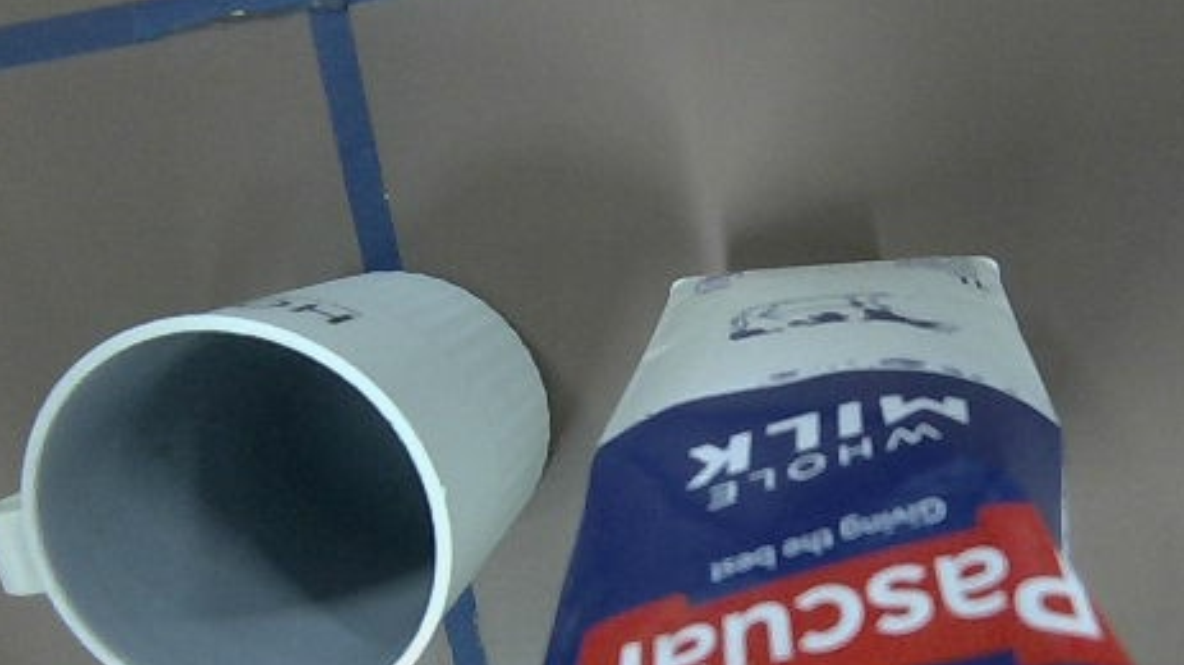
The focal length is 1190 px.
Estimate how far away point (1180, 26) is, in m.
0.28
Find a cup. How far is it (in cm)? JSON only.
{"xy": [272, 482], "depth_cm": 30.5}
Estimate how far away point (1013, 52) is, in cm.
28.1
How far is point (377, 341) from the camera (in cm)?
23.6
